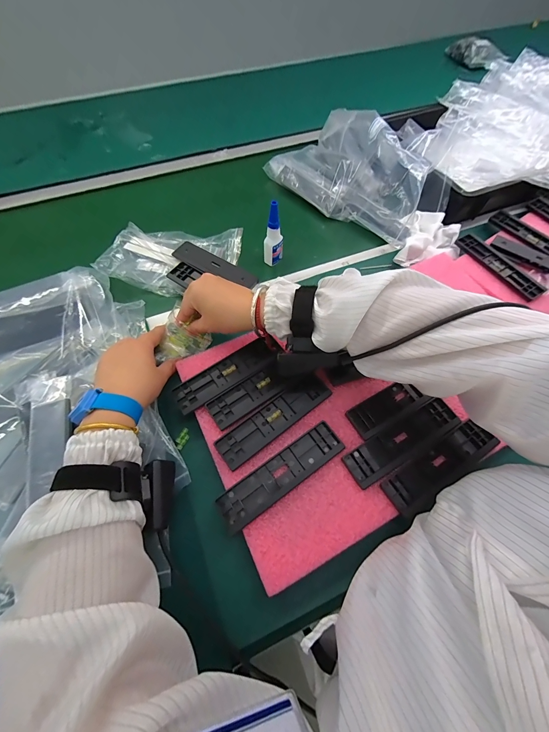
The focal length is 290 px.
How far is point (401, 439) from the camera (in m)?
0.357
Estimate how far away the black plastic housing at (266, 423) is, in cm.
36.9
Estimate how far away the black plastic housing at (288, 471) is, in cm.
33.8
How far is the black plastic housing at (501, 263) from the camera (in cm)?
49.4
